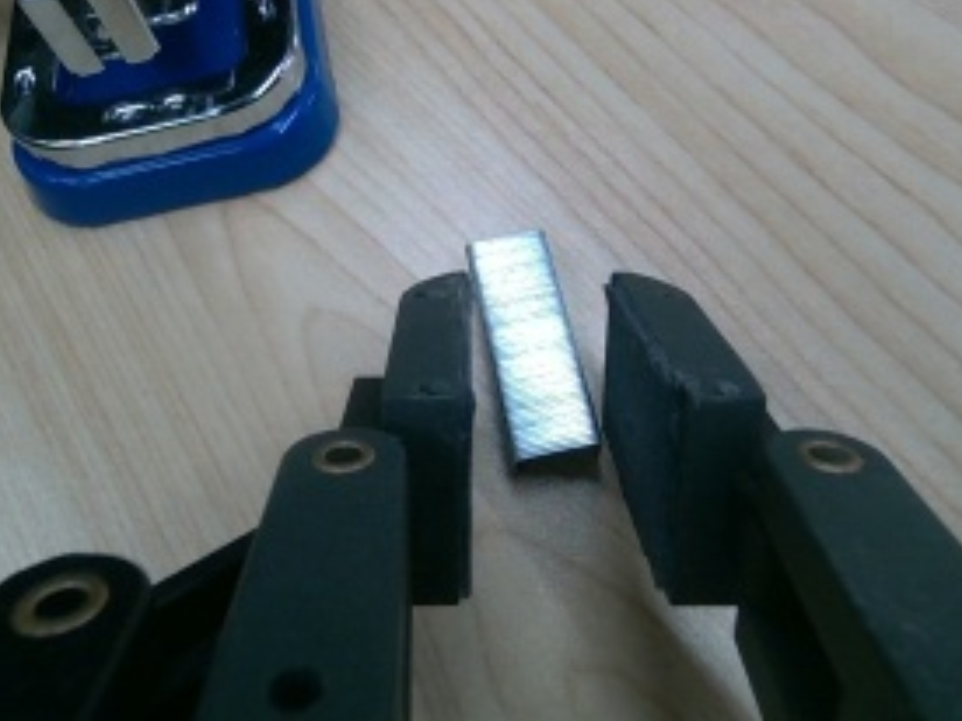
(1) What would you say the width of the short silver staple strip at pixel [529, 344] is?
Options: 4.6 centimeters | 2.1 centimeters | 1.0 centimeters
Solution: 1.0 centimeters
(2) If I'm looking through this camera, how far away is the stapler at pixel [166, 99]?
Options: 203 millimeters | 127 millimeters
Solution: 127 millimeters
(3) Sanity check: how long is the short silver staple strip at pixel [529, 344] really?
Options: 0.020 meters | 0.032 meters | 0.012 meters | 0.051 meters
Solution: 0.032 meters
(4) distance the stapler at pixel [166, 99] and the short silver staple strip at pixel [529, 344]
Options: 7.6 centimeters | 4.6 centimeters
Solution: 7.6 centimeters
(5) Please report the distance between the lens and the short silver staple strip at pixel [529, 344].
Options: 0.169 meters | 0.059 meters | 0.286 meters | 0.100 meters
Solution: 0.100 meters
